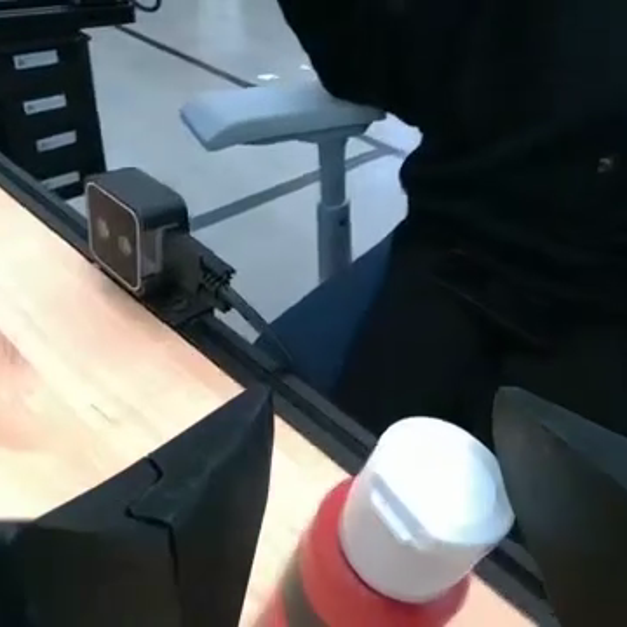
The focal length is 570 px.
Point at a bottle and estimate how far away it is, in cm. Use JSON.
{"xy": [413, 519], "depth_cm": 10.8}
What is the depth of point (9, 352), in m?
0.245
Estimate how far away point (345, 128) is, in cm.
71.2
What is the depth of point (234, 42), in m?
3.454
